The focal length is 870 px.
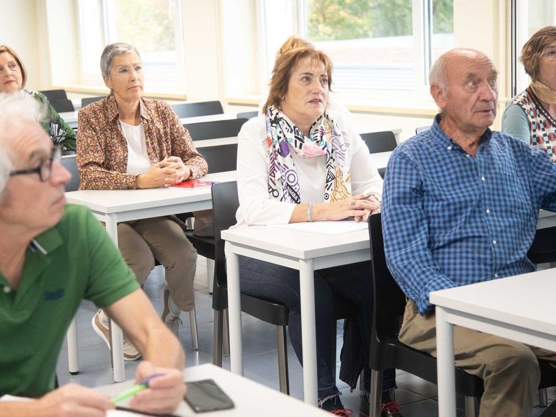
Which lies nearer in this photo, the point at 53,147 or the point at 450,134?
the point at 53,147

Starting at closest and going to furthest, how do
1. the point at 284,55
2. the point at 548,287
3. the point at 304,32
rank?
1. the point at 548,287
2. the point at 284,55
3. the point at 304,32

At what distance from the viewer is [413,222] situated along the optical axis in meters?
2.49

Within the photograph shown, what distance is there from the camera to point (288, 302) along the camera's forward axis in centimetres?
288

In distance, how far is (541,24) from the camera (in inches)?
196

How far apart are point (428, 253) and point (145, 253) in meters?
1.56

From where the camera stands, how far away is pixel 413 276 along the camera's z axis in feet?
7.95

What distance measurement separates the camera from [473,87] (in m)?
2.69

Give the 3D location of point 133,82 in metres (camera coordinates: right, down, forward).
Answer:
(-0.65, -0.57, 3.91)

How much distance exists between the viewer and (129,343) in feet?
12.4

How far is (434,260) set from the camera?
8.39ft

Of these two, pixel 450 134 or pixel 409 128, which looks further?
pixel 409 128

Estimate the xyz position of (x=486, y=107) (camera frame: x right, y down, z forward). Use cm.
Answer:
(63, -30, 266)

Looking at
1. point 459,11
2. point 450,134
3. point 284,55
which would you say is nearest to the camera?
point 450,134

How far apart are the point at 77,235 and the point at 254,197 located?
151 centimetres

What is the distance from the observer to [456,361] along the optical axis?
7.65 feet

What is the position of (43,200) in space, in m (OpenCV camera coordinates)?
(-0.41, -0.01, 1.51)

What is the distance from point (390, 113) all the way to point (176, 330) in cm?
259

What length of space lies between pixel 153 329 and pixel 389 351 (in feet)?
3.46

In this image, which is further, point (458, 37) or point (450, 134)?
point (458, 37)

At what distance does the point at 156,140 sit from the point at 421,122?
2.26 meters

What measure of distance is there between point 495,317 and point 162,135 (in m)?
2.34

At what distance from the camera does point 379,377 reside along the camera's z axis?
259 cm
